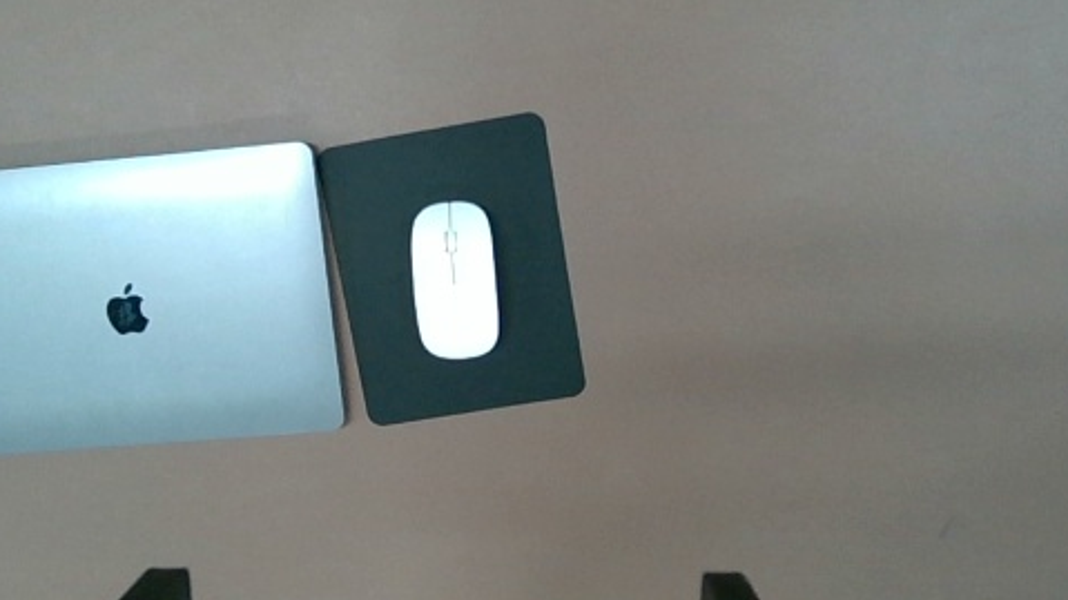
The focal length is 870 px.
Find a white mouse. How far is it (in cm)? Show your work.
Pixel: (451, 242)
Edge pixels: (447, 201), (461, 359)
Apparent span = sqrt((461 - 447)^2 + (359 - 201)^2) = 159 px
Actual span: about 11.3 cm
Depth = focal length * actual span / apparent span = 870 * 11.3 / 159 = 61.8 cm
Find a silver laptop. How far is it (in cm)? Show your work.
Pixel: (128, 302)
Edge pixels: (110, 162), (136, 442)
Apparent span = sqrt((136 - 110)^2 + (442 - 162)^2) = 281 px
Actual span: about 20.9 cm
Depth = focal length * actual span / apparent span = 870 * 20.9 / 281 = 64.7 cm
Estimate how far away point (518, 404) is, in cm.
64.4
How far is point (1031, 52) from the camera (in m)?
0.597
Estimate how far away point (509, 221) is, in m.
0.624
